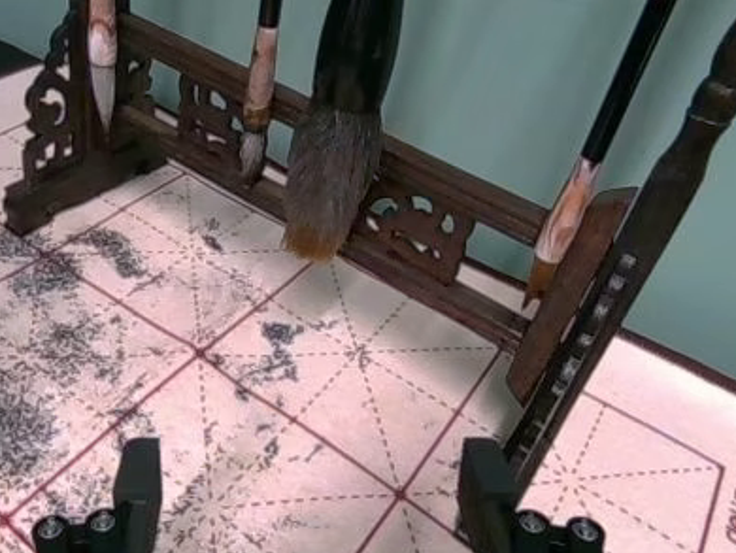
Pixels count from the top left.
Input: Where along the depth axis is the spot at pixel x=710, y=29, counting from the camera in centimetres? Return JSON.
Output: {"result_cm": 30.9}
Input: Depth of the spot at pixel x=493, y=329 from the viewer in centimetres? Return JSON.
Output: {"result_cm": 28.2}
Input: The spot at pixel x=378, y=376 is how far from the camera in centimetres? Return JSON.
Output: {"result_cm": 32.7}
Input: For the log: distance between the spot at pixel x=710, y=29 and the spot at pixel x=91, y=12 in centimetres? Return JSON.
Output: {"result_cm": 25.2}
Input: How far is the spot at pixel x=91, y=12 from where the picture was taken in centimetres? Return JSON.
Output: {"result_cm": 29.0}
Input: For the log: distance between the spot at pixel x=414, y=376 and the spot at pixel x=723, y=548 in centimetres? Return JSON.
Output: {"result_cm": 12.9}
